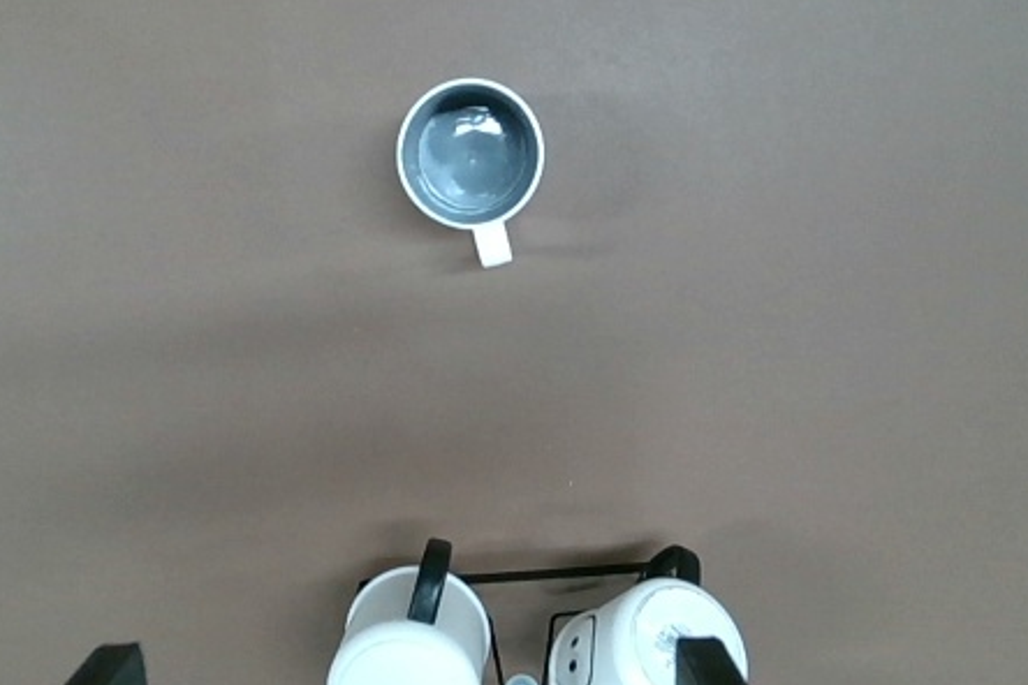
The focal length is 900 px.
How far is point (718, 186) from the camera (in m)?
0.592
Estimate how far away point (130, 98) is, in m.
0.591
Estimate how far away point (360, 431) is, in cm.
62.9
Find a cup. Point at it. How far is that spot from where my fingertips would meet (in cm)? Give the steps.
Where the fingertips would meet: pixel (411, 656), depth ≈ 16.4 cm
Cup: pixel (415, 644), depth ≈ 49.6 cm
Ahead = object depth - fingertip depth = 49.6 - 16.4 = 33.2 cm
Right of the fingertips ≈ -2.0 cm
Down from the fingertips ≈ 11.5 cm
Distance = √(ahead² + right² + down²) = √(33.2² + (-2.0)² + 11.5²) = 35.2 cm
